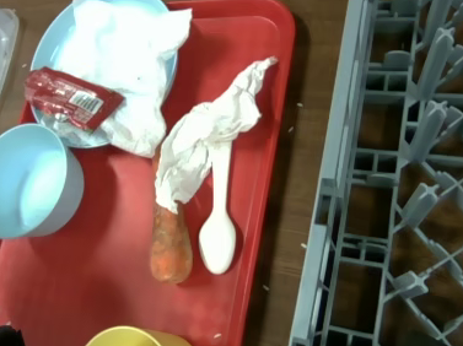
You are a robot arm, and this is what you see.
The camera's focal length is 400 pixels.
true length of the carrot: 0.058 m
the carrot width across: 0.032 m
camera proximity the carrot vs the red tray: the carrot
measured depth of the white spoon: 0.350 m
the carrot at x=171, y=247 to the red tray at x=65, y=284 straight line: 0.135 m
